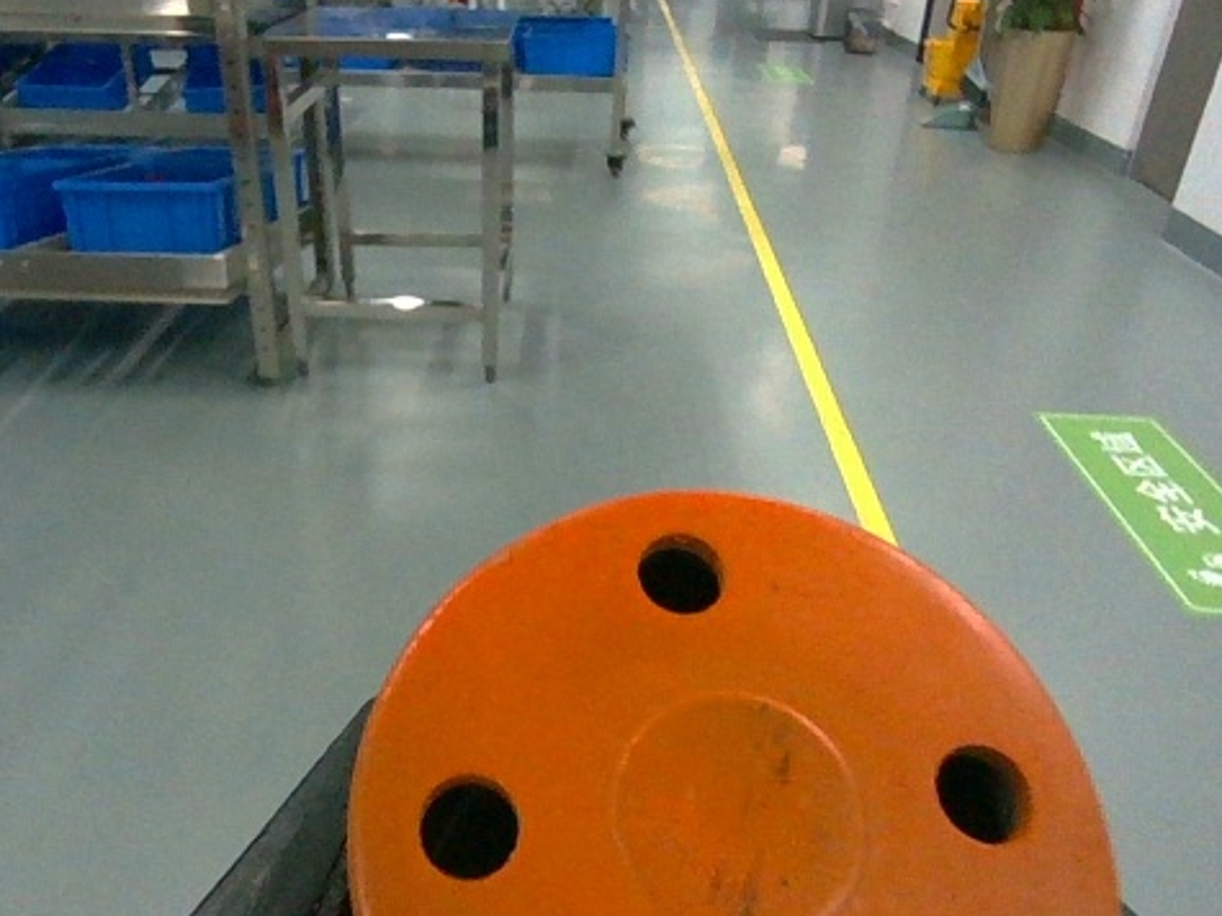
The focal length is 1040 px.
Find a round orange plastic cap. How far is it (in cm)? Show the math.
Location: (719, 804)
Endpoints: (353, 789), (1092, 789)
Apparent size = 1092 - 353 = 739 px
True size ≈ 4.7 cm
Depth = focal length × true size / apparent size = 1040 × 4.7 / 739 = 6.6 cm
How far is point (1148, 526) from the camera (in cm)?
204.6
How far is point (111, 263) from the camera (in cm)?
225.6
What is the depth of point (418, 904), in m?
0.064
